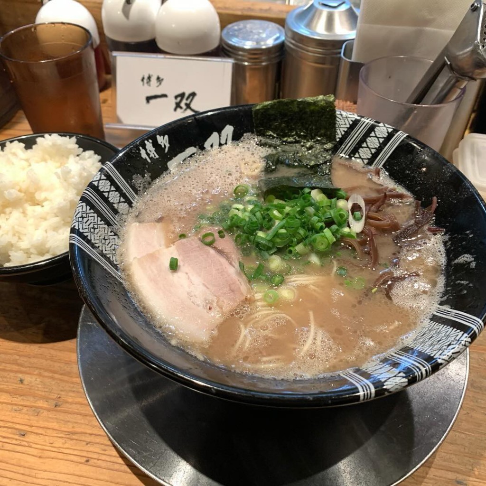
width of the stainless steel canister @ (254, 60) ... 0.046m.
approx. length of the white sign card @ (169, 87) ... 0.088m.
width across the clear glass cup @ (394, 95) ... 0.075m.
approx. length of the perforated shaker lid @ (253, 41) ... 0.048m.
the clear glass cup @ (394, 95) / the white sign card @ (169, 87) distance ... 0.172m.
